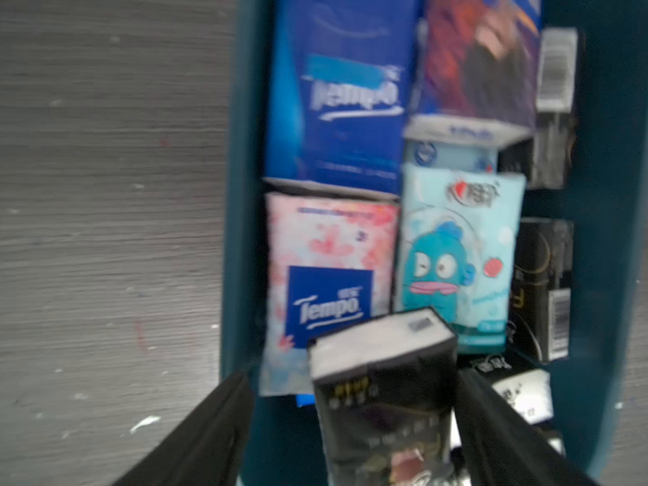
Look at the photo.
As far as I can tell, the spot at (473, 244) is 10.3 cm from the camera.
Seen from the camera, the spot at (200, 190) lies at a depth of 15.6 cm.
The vector from the spot at (473, 244) to the spot at (446, 73) has a length of 6.1 cm.
The spot at (444, 394) lies at roughly 8.2 cm from the camera.
The camera sees the spot at (316, 79) at a depth of 9.4 cm.
The actual distance between the spot at (200, 190) and the spot at (444, 394) is close to 14.7 cm.
The distance from the camera to the spot at (382, 229) is 10.0 cm.
The spot at (446, 73) appears at a camera distance of 9.5 cm.
